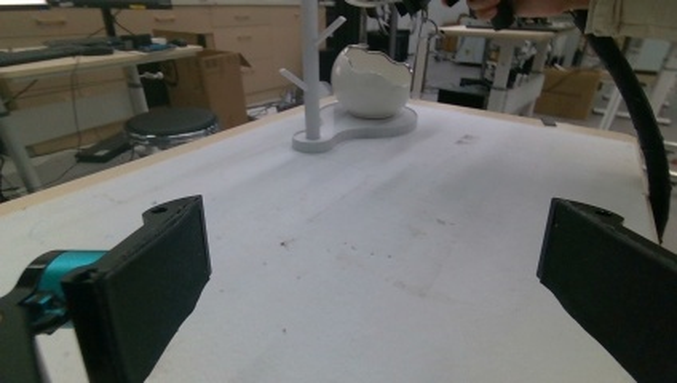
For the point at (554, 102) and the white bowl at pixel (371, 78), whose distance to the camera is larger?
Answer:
point at (554, 102)
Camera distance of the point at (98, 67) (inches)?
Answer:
48.3
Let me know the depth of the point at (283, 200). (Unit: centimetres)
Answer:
35.8
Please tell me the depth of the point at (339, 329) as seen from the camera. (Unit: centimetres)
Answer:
21.7
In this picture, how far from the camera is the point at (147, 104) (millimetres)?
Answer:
2020
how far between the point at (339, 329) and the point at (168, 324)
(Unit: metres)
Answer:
0.165
